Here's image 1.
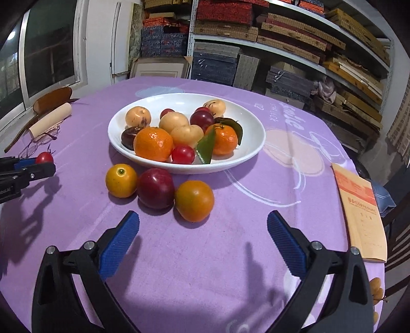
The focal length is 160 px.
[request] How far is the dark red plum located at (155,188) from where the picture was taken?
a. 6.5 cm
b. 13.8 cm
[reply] b. 13.8 cm
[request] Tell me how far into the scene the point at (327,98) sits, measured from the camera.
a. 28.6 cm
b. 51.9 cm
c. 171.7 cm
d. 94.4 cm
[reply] d. 94.4 cm
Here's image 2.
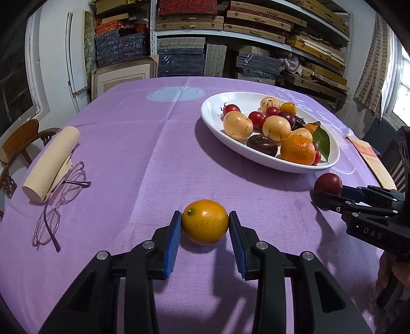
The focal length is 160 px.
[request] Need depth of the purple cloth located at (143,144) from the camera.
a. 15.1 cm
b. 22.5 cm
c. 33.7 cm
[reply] b. 22.5 cm
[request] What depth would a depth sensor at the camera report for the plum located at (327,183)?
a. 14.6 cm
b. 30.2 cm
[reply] a. 14.6 cm
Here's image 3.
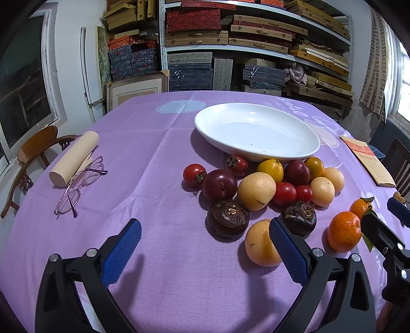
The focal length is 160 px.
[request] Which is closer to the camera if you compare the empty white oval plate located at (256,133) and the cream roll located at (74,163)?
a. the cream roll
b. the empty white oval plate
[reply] a. the cream roll
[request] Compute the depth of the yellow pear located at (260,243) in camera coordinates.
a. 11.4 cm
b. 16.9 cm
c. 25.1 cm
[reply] a. 11.4 cm
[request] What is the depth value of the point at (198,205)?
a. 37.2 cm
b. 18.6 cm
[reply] b. 18.6 cm
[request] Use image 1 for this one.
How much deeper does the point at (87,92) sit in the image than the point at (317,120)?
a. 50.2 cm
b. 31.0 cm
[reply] a. 50.2 cm
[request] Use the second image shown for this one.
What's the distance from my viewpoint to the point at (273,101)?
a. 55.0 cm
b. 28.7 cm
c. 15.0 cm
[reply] b. 28.7 cm
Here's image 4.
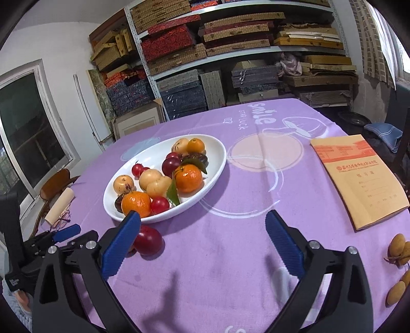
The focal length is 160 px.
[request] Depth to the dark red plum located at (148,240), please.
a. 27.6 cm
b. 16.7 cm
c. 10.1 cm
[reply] b. 16.7 cm
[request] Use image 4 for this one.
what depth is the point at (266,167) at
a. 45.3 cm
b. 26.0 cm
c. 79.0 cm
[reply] b. 26.0 cm
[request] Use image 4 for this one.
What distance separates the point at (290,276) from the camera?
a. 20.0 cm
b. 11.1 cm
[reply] b. 11.1 cm
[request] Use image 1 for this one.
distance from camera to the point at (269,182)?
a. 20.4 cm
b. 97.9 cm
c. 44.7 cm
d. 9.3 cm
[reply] a. 20.4 cm
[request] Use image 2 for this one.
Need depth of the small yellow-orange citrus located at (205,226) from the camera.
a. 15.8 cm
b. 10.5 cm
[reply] b. 10.5 cm
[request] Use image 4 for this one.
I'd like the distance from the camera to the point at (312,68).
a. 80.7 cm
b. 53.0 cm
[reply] a. 80.7 cm
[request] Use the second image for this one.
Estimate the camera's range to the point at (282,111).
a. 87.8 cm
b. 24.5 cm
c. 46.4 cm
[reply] b. 24.5 cm
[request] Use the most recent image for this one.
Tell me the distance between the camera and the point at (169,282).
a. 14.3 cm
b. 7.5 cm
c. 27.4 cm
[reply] a. 14.3 cm
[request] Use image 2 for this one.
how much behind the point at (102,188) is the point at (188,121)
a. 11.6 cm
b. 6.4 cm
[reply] a. 11.6 cm
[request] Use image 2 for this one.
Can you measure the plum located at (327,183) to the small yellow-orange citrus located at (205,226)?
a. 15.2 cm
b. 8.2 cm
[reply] a. 15.2 cm
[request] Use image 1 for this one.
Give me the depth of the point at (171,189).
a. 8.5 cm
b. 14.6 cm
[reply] b. 14.6 cm
